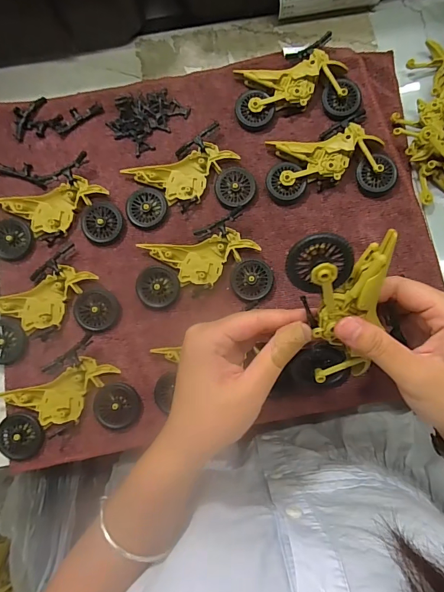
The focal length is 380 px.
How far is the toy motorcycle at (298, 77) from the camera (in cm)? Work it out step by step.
Opposite edges: (235, 113), (347, 69)
Physical span ≈ 11.6 cm
Span in the image = √((347 - 235)² + (113 - 69)²) = 120 px
Distance = focal length × physical span / span in the image = 380 × 11.6 / 120 = 36.7 cm
